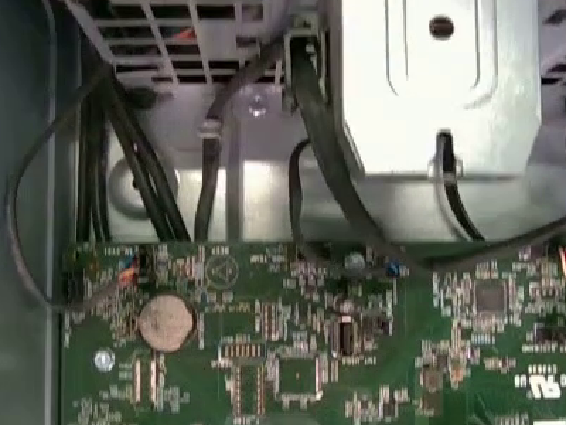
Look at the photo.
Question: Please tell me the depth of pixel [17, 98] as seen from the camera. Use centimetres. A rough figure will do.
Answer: It's 18 cm away.

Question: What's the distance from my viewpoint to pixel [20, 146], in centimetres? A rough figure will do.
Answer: About 18 cm.

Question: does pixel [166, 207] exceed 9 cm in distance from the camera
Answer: yep

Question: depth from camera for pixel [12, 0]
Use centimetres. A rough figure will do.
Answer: 18 cm, roughly.

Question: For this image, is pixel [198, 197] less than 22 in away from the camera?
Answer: yep

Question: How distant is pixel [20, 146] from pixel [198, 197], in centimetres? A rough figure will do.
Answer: About 7 cm apart.

